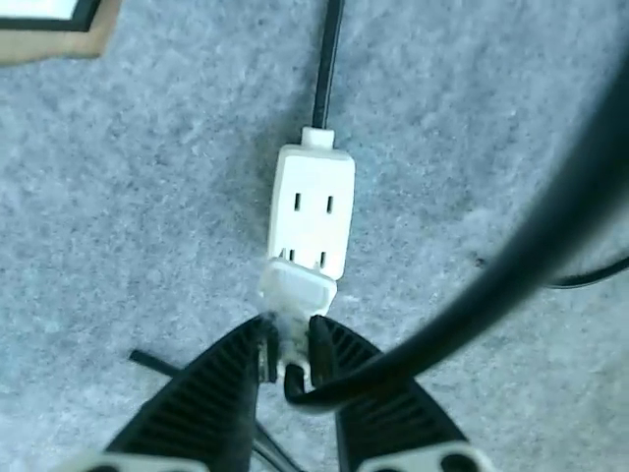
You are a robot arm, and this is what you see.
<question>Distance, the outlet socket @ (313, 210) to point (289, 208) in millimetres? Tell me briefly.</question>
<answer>Approximately 9 mm.</answer>
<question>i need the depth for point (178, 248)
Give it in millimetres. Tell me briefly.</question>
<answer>Roughly 181 mm.</answer>
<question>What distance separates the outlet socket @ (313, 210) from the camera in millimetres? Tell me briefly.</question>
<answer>It's roughly 162 mm from the lens.</answer>
